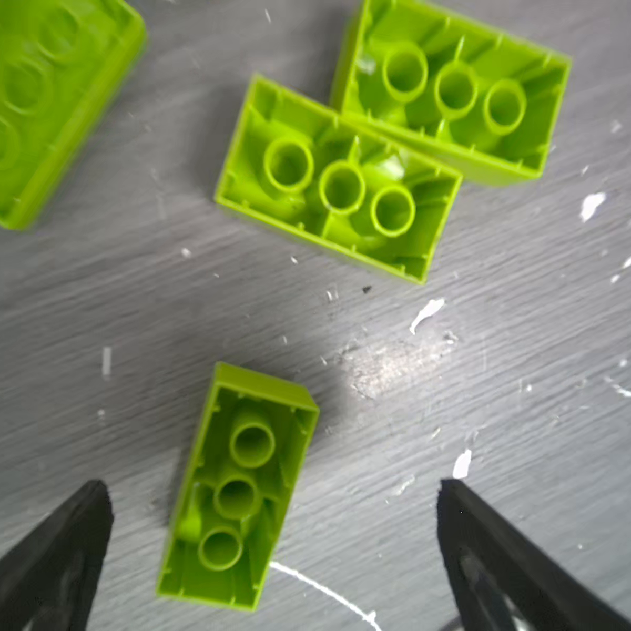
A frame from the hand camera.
> If the picture were rotated 270 degrees clockwise, would the green brick at x=388, y=206 appear below or above the green lego at x=258, y=421?
Above
> Viewing this image upside down (turned, not mirrored), which side of the green brick at x=388, y=206 is the green lego at x=258, y=421 on, right or left?
Right
